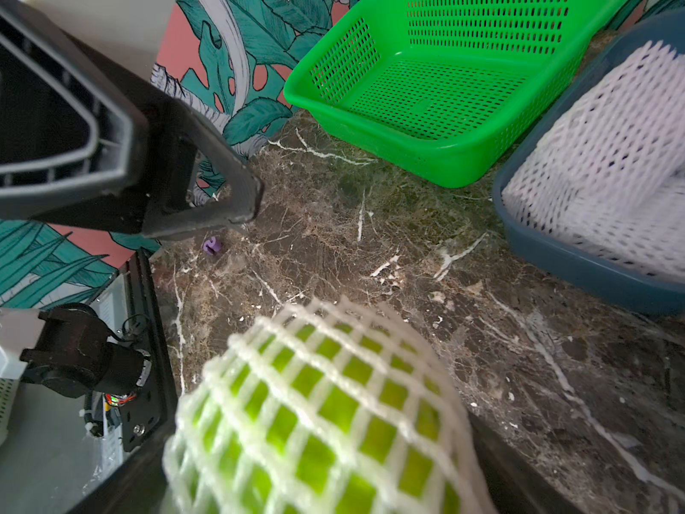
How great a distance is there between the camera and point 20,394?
518mm

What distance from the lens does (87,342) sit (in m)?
0.33

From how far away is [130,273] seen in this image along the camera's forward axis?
578 mm

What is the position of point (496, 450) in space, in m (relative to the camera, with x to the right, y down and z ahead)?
(0.039, 0.046, 0.076)

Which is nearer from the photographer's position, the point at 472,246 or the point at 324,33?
the point at 472,246

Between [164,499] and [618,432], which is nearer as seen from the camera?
[164,499]

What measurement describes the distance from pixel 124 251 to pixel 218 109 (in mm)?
361

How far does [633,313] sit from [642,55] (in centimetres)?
18.4

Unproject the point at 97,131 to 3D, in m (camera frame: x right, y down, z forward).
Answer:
(-0.067, -0.032, 0.074)

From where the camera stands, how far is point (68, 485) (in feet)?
1.20

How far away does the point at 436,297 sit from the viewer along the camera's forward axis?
0.31m

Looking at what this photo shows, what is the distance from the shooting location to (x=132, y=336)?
0.45 metres

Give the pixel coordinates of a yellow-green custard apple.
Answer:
(310, 413)

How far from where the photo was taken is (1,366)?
0.27 m

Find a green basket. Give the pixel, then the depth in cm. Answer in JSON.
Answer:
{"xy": [355, 120], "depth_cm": 34.6}

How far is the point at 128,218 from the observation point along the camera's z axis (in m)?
0.14

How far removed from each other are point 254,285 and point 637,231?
0.40m

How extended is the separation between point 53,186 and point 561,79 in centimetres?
40.6

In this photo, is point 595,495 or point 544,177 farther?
point 544,177
